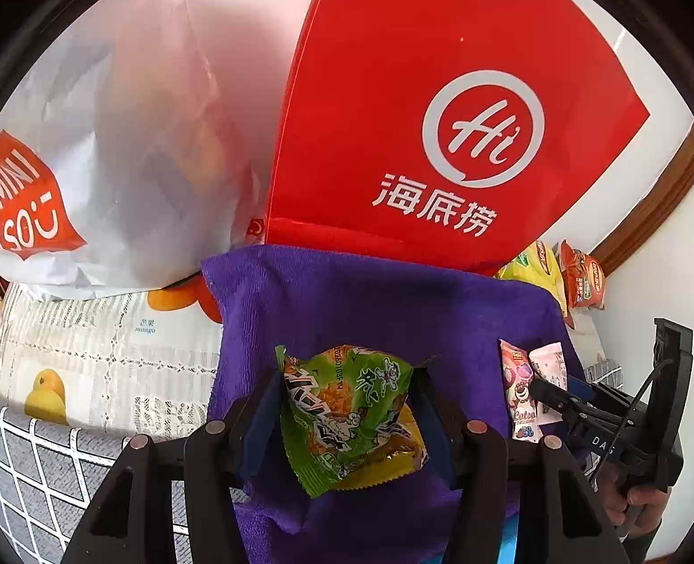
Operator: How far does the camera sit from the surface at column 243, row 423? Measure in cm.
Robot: 7 centimetres or so.
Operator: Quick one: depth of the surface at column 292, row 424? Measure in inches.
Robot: Estimated at 4 inches.
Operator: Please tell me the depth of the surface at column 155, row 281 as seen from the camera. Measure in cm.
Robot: I'd say 16 centimetres.
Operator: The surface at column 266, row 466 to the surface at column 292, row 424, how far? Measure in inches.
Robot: Around 1 inch.
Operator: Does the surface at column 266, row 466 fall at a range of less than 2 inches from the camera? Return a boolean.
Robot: False
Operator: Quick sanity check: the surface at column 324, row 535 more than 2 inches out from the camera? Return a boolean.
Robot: True
